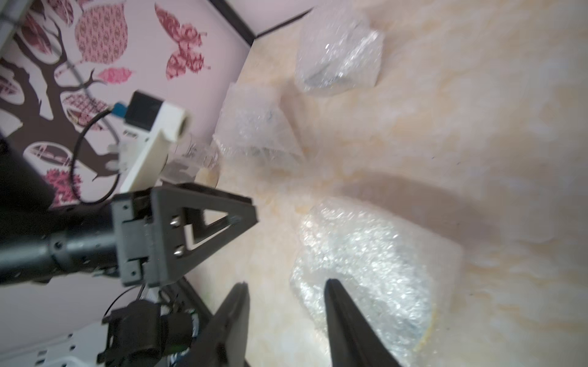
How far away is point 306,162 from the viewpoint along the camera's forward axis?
1.301 ft

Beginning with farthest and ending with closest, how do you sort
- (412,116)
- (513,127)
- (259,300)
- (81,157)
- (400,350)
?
1. (81,157)
2. (259,300)
3. (412,116)
4. (513,127)
5. (400,350)

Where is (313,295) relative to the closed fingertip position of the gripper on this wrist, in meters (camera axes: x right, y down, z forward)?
(0.029, 0.073, 0.135)

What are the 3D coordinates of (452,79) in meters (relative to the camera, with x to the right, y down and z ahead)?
(0.227, -0.124, 0.281)

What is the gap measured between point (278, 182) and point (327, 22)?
27.5 centimetres

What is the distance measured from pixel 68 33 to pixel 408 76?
69.6cm

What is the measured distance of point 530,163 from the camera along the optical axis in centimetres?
20.8

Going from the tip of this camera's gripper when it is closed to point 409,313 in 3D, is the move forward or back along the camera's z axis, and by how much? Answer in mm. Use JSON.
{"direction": "forward", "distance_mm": 82}

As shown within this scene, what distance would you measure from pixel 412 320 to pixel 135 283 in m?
0.225

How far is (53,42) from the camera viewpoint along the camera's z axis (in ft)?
1.426

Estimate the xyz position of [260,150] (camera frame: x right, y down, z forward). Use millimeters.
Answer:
(-50, -47, 384)

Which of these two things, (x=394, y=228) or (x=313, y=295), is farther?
(x=313, y=295)

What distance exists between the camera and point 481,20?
283 mm

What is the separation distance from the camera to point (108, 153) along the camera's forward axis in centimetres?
53.3

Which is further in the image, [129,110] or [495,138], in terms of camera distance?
[495,138]

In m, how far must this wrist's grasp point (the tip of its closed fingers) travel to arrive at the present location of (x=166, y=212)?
0.109

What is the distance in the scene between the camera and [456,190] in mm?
238

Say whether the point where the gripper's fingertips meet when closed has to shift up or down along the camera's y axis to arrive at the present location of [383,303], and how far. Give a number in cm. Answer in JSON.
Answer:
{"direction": "down", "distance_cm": 5.9}

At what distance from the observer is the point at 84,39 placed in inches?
18.35

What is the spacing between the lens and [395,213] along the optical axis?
10.64 inches

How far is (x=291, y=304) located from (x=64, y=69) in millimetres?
655

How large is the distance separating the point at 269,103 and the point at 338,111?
13.3 cm

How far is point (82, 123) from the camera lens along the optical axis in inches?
19.17

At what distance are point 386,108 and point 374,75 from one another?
0.169 ft

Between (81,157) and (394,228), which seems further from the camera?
(81,157)

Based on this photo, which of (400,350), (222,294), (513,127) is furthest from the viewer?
(222,294)

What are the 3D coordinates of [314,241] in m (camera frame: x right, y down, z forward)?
(0.032, 0.071, 0.245)
